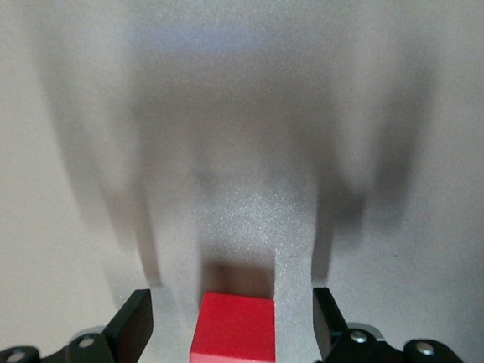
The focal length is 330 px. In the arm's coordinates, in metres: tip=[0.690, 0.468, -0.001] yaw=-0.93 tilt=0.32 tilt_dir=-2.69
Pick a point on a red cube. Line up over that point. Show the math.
Red cube: at (236, 340)
Going straight down, the gripper lands at: (232, 297)
Gap right in the image: about 0.005 m
Gap up in the image: about 0.004 m
Image right, in the arm's axes = (cos(yaw), sin(yaw)) = (cos(-0.93), sin(-0.93)) = (0.598, -0.802)
Image up, in the arm's axes = (-sin(yaw), cos(yaw)) = (0.802, 0.598)
Move = gap right * image right + gap up * image up = 0.005 * (0.598, -0.802) + 0.004 * (0.802, 0.598) = (0.006, -0.002) m
New position = tip + move = (0.690, 0.468) + (0.006, -0.002) = (0.696, 0.466) m
Distance to move = sqrt(0.006^2 + (-0.002)^2) = 0.006 m
Already lined up (within 0.02 m)? 0.006 < 0.02, so yes
